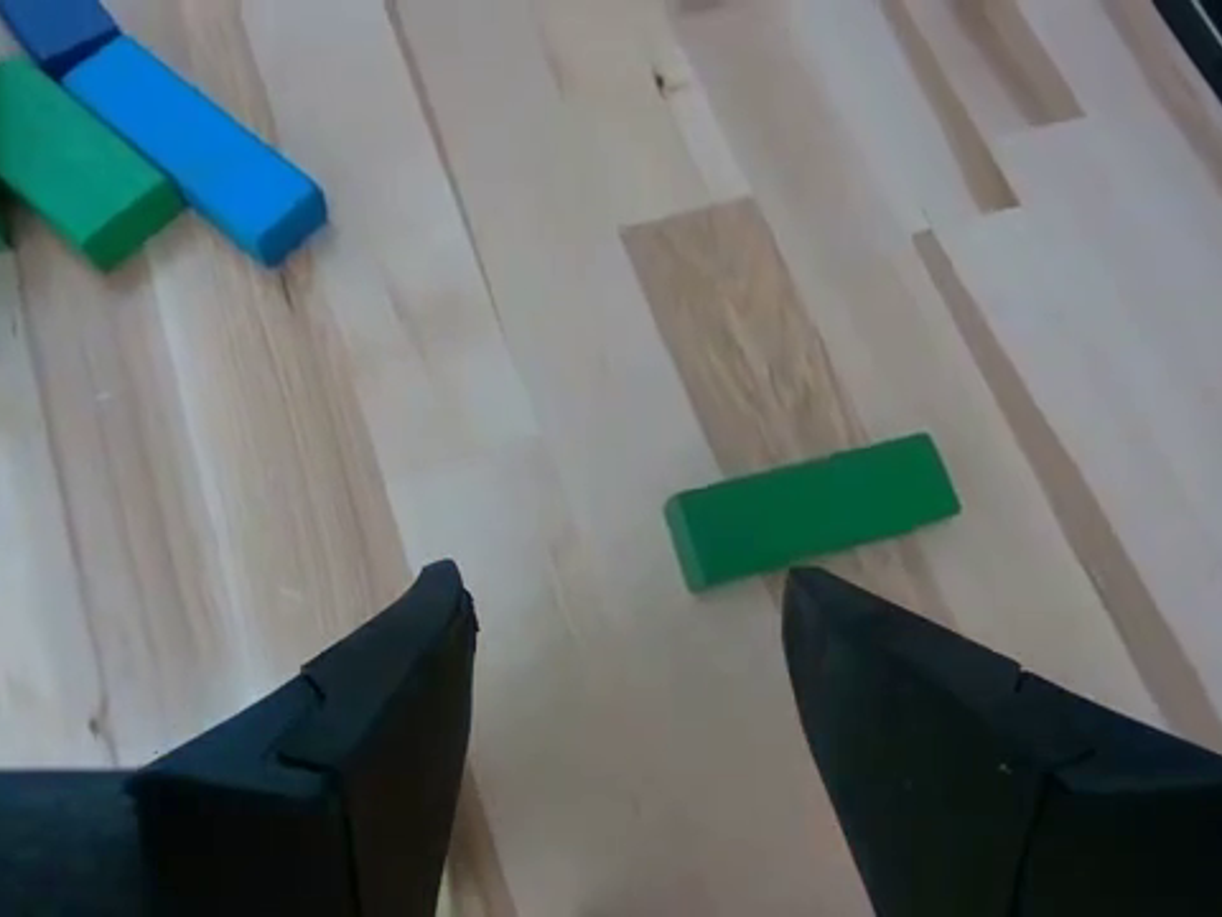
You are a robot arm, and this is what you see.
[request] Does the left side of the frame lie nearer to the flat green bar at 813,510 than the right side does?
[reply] no
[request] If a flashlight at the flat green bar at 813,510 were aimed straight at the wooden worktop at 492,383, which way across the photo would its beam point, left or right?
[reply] left
